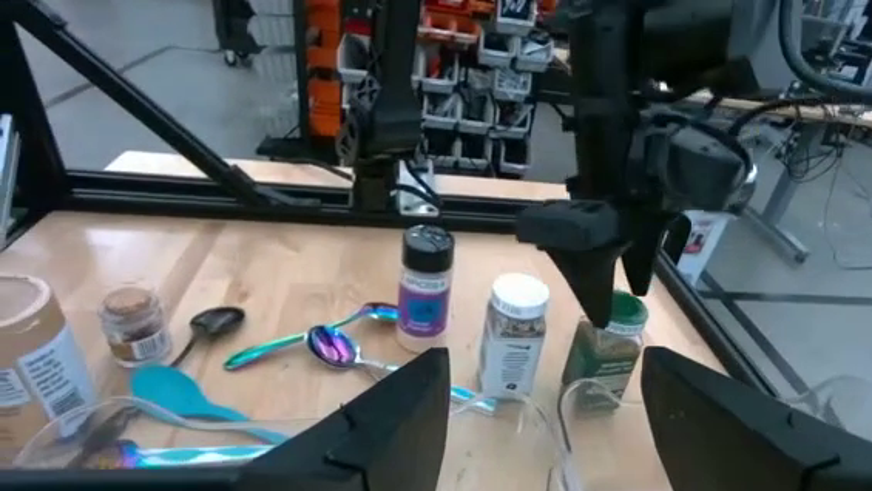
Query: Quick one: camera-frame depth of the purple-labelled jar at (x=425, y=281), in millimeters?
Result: 422 millimeters
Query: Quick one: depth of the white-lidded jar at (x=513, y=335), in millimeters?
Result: 387 millimeters
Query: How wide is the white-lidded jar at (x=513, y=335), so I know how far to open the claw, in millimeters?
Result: 48 millimeters
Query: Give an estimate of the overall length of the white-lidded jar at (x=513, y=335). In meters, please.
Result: 0.109 meters
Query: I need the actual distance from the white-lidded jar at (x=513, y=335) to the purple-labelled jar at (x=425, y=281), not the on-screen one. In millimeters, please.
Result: 91 millimeters
